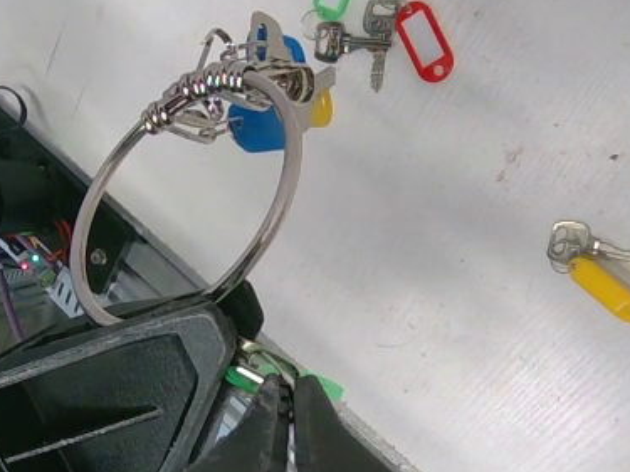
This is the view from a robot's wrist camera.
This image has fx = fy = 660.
Okay, and how long is the red tag at x=429, y=51, in centimeters? Answer in a sentence.
Answer:
The true length of the red tag at x=429, y=51, not its pixel size, is 4.7 centimeters.
Checking: how far is the yellow-tagged key at x=590, y=276 from my camera right now, in centimeters? Answer in a sentence.
Answer:
The yellow-tagged key at x=590, y=276 is at a depth of 36.1 centimeters.
What's the distance to the red tag at x=429, y=51 from the camera position, in centimeters? Answer in a sentence.
Answer:
The red tag at x=429, y=51 has a depth from the camera of 38.2 centimeters.
I'm wondering whether the red tag at x=429, y=51 is less wide than 0.98 centimeters.
Answer:
no
Taking depth into account, what's the distance between the red tag at x=429, y=51 and the yellow-tagged key at x=590, y=276, in centimeters? Answer in a sentence.
Answer:
distance from the red tag at x=429, y=51 to the yellow-tagged key at x=590, y=276 is roughly 15.9 centimeters
